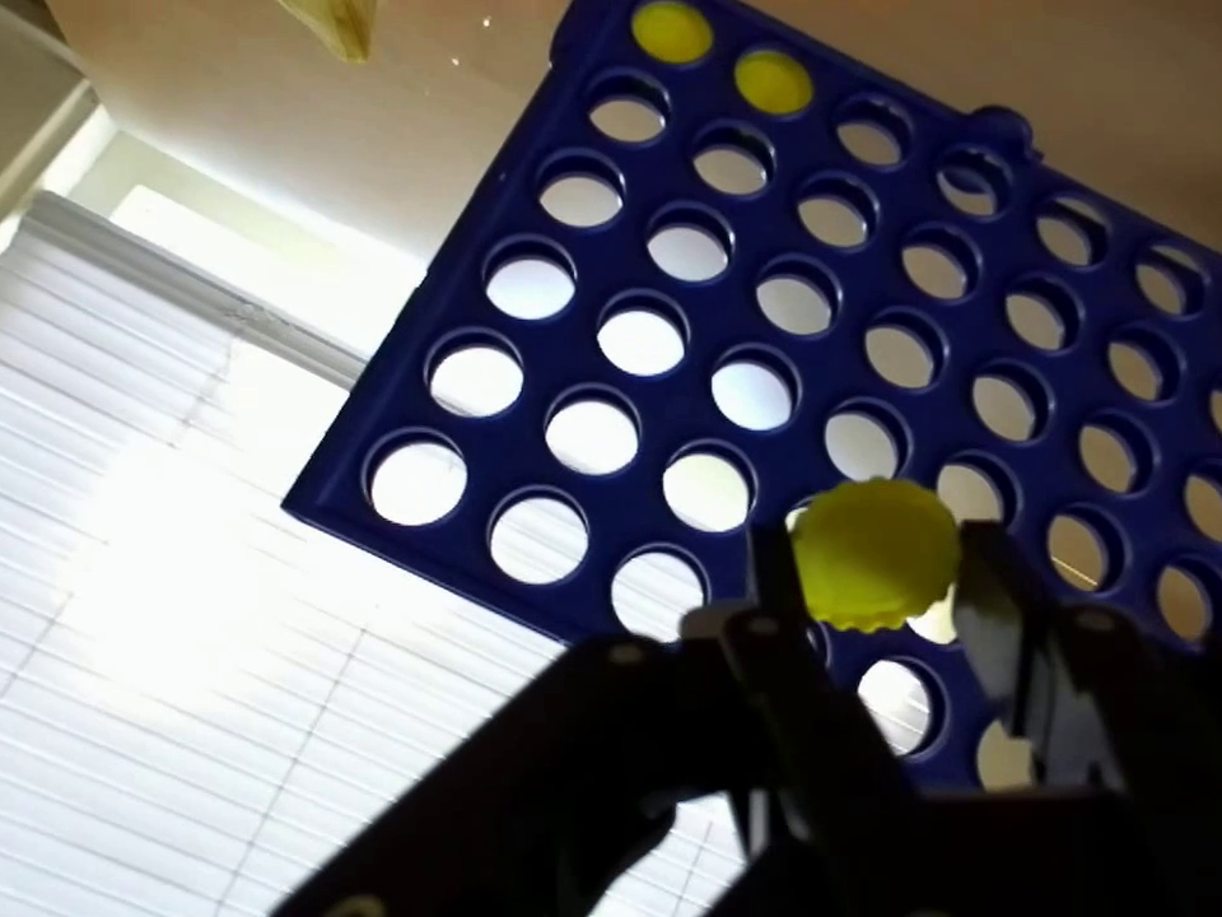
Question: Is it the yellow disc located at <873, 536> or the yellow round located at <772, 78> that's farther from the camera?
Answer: The yellow round.

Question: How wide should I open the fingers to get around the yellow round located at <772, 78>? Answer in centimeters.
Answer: Around 2.4 cm.

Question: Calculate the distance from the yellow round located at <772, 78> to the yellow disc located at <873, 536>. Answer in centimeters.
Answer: Around 18.4 cm.

